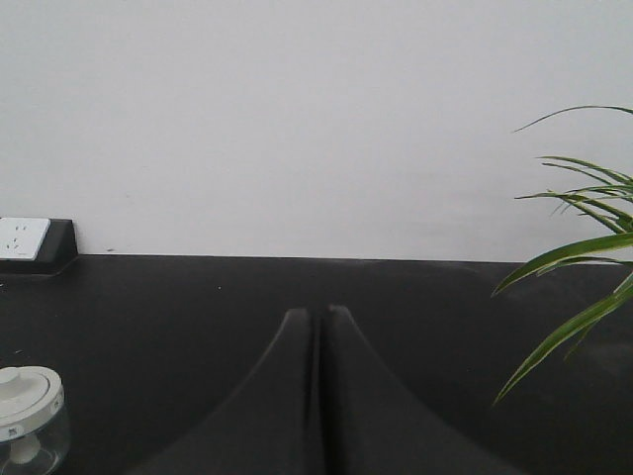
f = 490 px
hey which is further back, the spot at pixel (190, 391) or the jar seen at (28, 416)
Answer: the spot at pixel (190, 391)
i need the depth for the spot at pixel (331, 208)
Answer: 95.4 cm
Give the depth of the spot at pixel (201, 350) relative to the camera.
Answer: 65.0 cm
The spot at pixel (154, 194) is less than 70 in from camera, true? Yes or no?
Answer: yes
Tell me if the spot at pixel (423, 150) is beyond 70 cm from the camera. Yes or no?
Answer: yes
